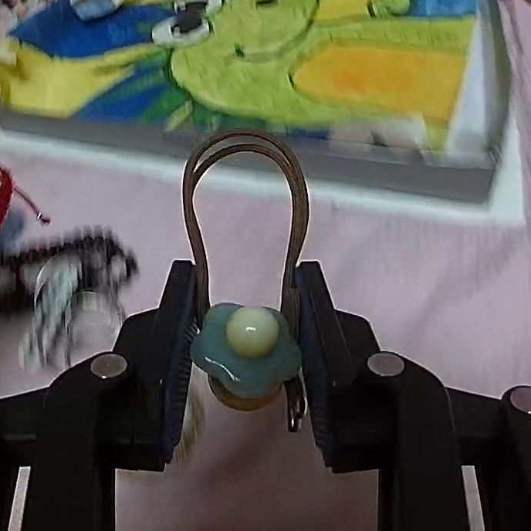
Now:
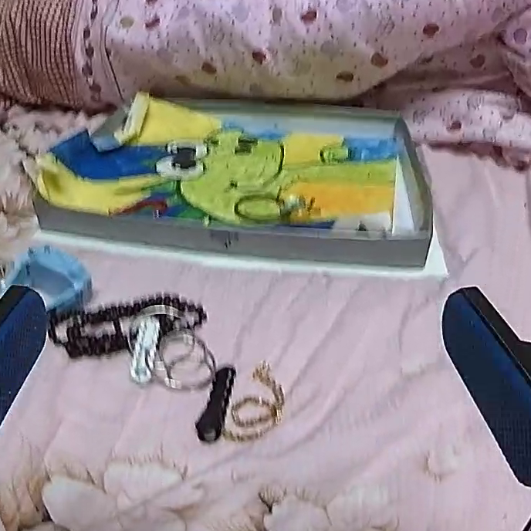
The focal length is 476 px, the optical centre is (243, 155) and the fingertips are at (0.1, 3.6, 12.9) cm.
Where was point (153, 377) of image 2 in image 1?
[42, 355]
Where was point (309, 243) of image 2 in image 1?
[307, 159]
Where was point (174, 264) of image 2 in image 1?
[131, 177]
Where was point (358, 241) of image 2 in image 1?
[375, 164]
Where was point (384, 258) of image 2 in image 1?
[422, 187]
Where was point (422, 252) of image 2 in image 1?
[482, 183]
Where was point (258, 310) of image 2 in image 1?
[220, 254]
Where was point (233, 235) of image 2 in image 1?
[198, 140]
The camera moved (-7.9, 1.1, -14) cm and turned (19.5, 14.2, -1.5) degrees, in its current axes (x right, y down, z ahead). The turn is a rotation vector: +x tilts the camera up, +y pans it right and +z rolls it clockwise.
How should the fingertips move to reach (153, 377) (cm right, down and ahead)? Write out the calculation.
In image 1: (42, 355)
Lens distortion: noticeable, but triangulation still works here
Without the rotation = (42, 355) rotated by (-19.5, -14.2, 1.5) degrees = (-215, 647)
Disparity in x = -215 - 153 = -368 px
Pixels from centre = -215 - 243 = -458 px
Depth = (focal length * move right - pixels from centre * move ahead) / disparity = (476 * (-7.9) - (-458) * (-14)) / (-368) = (-3760.4 - 6412) / (-368) = -10172.4 / (-368) = 27.6 cm
Right of the camera: about -5.8 cm
Down from the camera: about 14.2 cm
Offset = (right, down, depth) - fingertips = (-5.8, 14.2, 27.6) - (0.1, 3.6, 12.9) = (-5.9, 10.6, 14.7) cm
Between the fingers? no
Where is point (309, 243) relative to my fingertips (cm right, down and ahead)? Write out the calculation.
In image 1: (307, 159)
Lens distortion: small
Without the rotation = (307, 159) rotated by (-19.5, -14.2, 1.5) degrees = (185, 329)
Disparity in x = 185 - 309 = -124 px
Pixels from centre = 185 - 243 = -58 px
Depth = (focal length * move right - pixels from centre * move ahead) / disparity = (476 * (-7.9) - (-58) * (-14)) / (-124) = (-3760.4 - 812) / (-124) = -4572.4 / (-124) = 36.9 cm
Right of the camera: about 5.2 cm
Down from the camera: about 7.0 cm
Offset = (right, down, depth) - fingertips = (5.2, 7.0, 36.9) - (0.1, 3.6, 12.9) = (5.1, 3.4, 24.0) cm
Between the fingers? no
